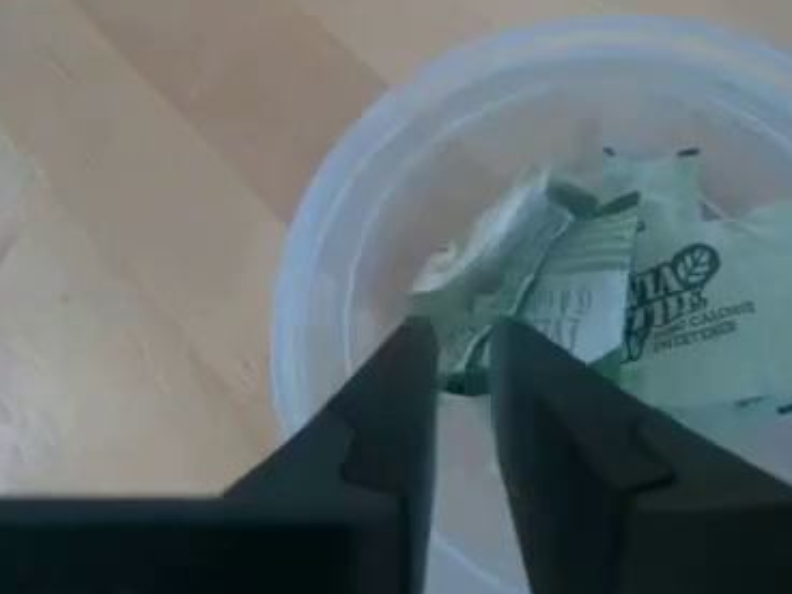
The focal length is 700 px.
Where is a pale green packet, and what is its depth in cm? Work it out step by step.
Location: (728, 319)
Edge pixels: (715, 221), (722, 404)
Size in pixels = √((722 − 715)² + (404 − 221)²) = 183 px
Physical size ≈ 3.2 cm
Depth = focal length × physical size / size in pixels = 700 × 3.2 / 183 = 12.2 cm
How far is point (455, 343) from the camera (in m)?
0.13
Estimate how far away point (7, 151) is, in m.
0.23
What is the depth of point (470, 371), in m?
0.12
